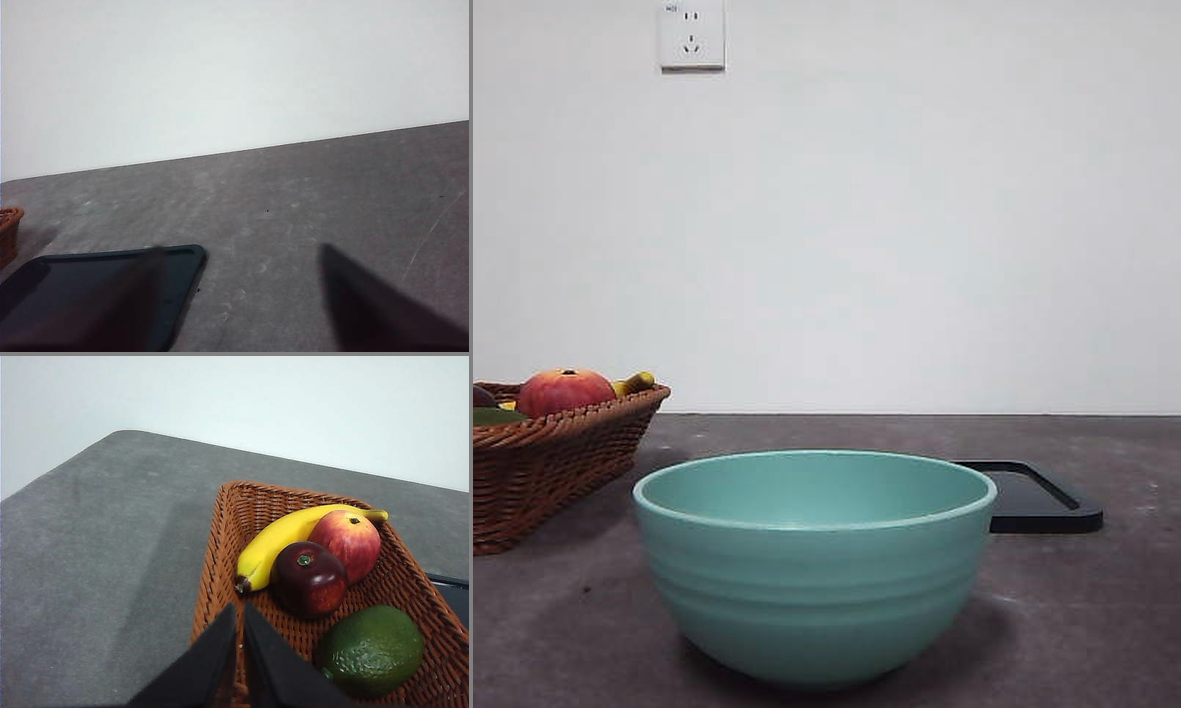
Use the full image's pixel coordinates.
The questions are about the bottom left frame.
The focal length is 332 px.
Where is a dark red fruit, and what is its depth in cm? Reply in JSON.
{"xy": [309, 579], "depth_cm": 26.3}
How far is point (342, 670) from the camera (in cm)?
21.9
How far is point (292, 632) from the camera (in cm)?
28.4
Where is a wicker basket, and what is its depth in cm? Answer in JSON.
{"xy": [220, 546], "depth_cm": 28.0}
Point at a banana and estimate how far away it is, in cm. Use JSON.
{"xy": [283, 538], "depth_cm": 32.9}
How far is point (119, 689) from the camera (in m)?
0.224
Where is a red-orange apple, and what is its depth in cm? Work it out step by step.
Location: (347, 543)
Endpoints: (325, 516), (372, 567)
Apparent size = √((372 − 325)² + (567 − 516)²) = 69 px
Actual size ≈ 6.8 cm
Distance = focal length × actual size ÷ apparent size = 332 × 6.8 ÷ 69 = 32.7 cm
